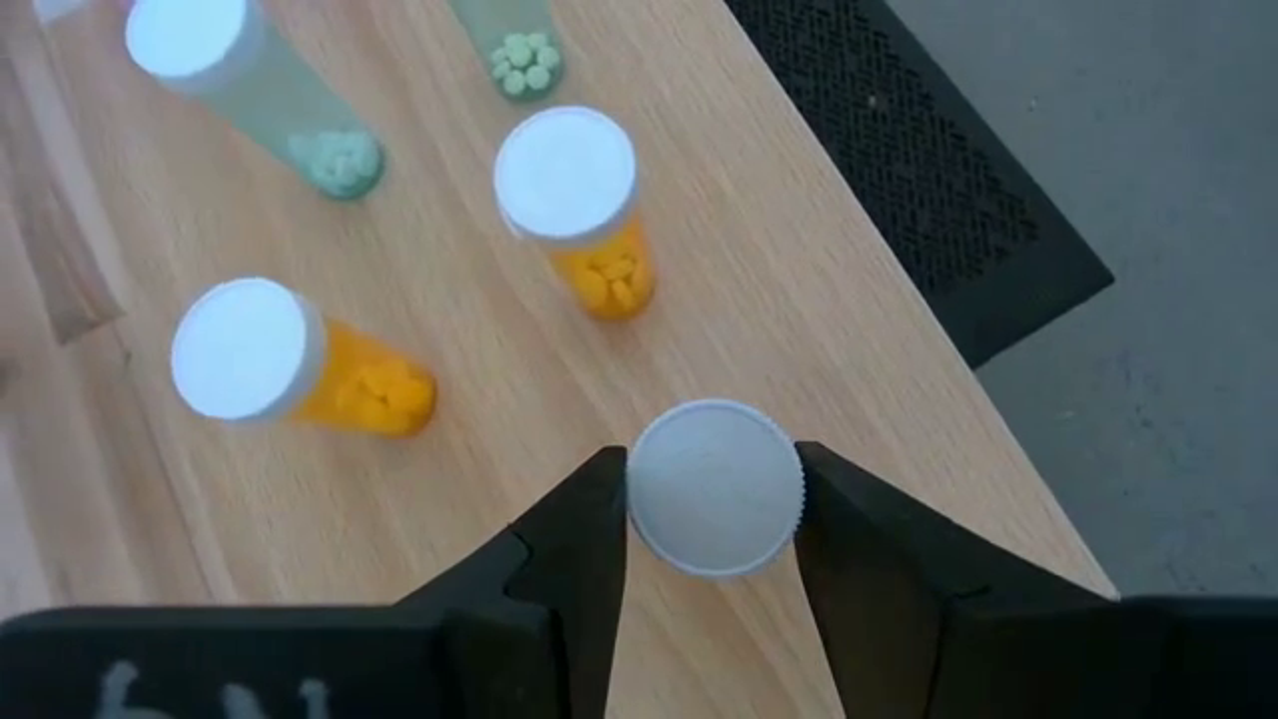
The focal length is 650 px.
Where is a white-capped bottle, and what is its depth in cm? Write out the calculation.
Pixel: (715, 486)
Edges: (714, 398), (714, 576)
Size in the image = 576 − 398 = 178 px
True size ≈ 2.8 cm
Distance from the camera = focal length × true size / size in the image = 650 × 2.8 / 178 = 10.2 cm
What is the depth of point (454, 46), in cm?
19.9
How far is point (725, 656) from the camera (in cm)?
15.6
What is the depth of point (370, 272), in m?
0.186
